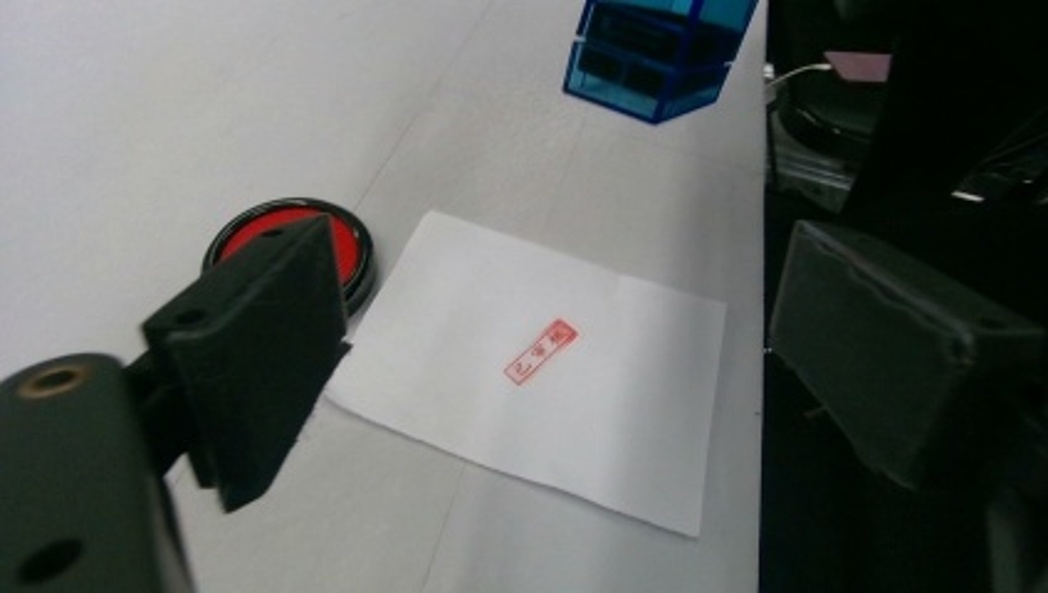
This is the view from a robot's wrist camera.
Roughly where is the stamp relative to the camera, in centimeters? Use x forward, y left, z up for the axes and give x, y, z.
Answer: [22.8, -1.4, -1.7]
